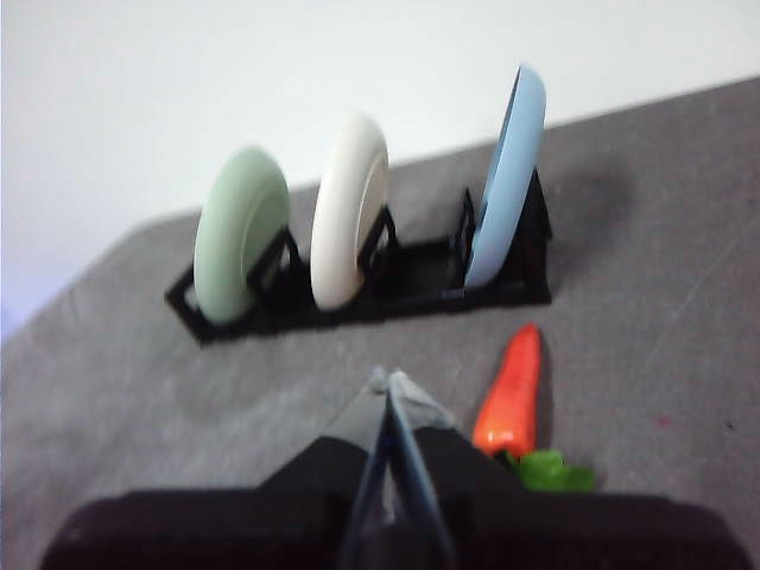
| shift to point the gripper at the carrot near x=505, y=426 | 7 cm right and 14 cm down |
